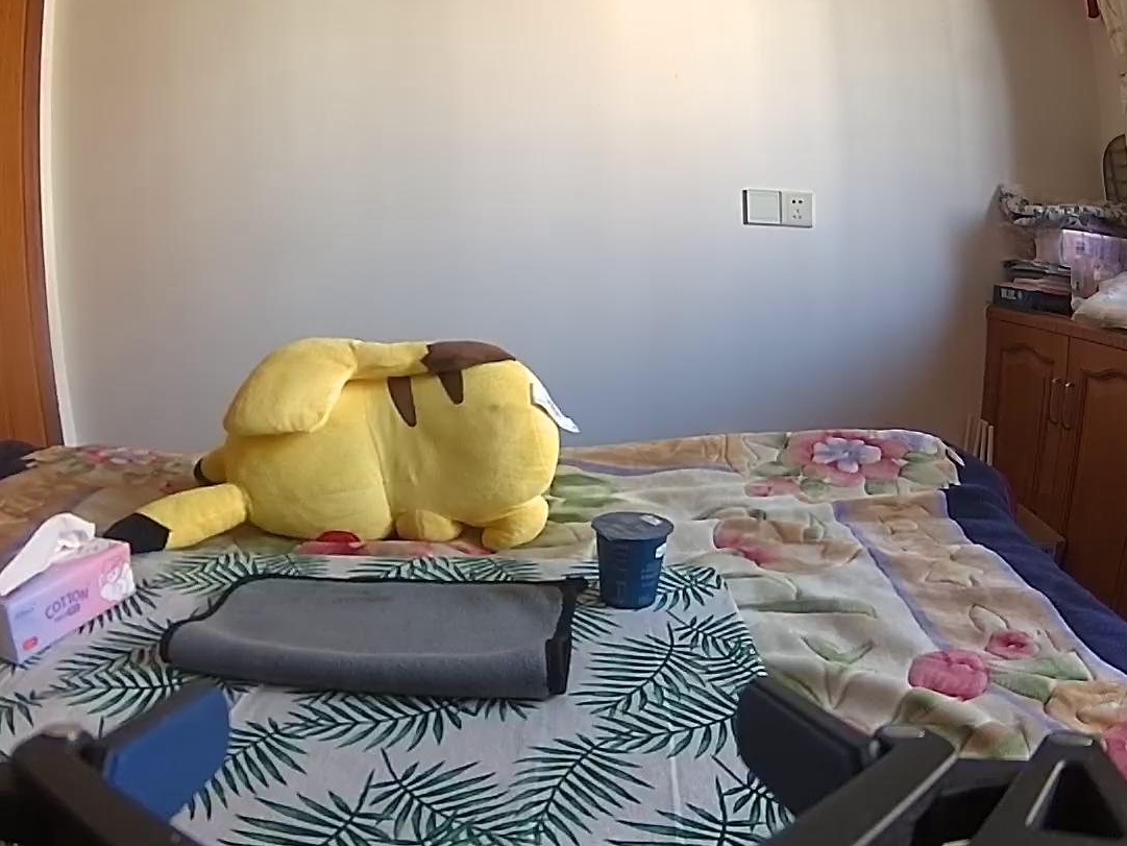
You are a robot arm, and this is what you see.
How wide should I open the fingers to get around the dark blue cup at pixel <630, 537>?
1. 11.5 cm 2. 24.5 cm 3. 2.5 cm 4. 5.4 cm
4
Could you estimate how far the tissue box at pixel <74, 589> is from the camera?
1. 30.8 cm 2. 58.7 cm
2
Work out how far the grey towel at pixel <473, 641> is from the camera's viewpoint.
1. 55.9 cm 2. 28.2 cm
1
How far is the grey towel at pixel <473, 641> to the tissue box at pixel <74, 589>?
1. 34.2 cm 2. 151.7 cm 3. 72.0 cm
1
